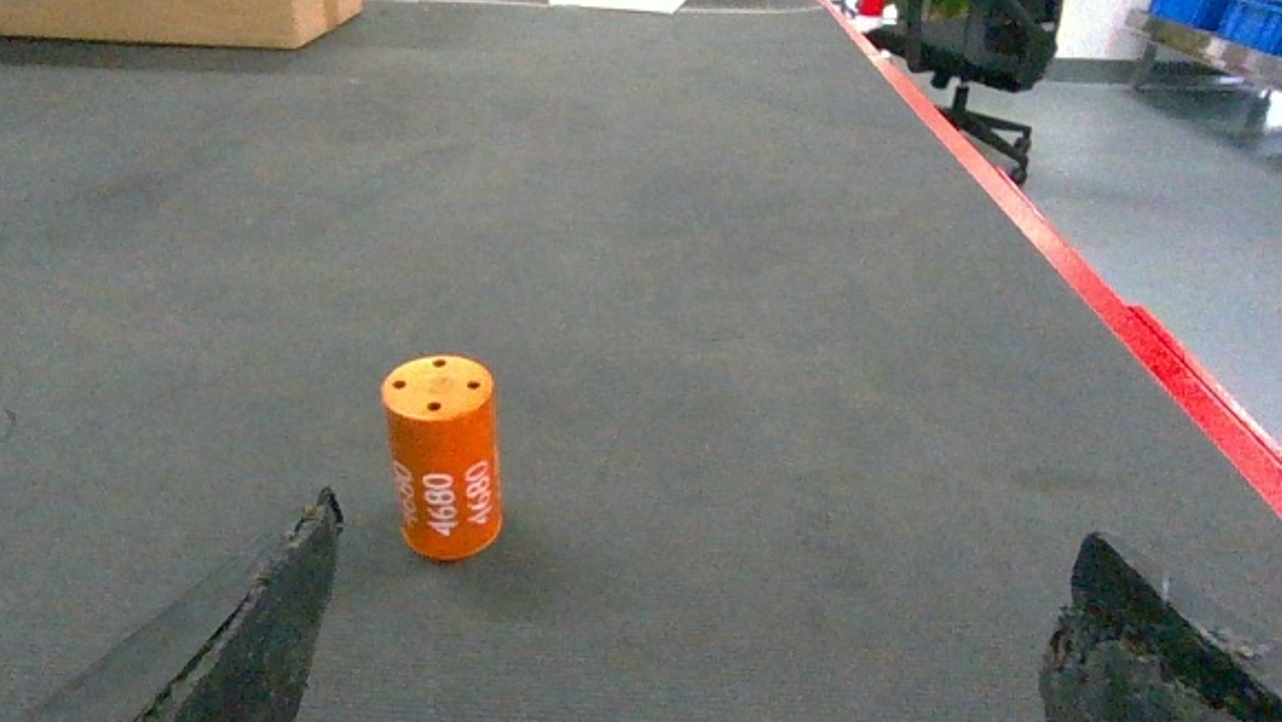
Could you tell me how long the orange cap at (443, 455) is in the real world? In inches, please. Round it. 4 inches
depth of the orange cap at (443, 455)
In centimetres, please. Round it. 36 centimetres
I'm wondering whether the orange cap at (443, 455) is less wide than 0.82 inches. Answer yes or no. no
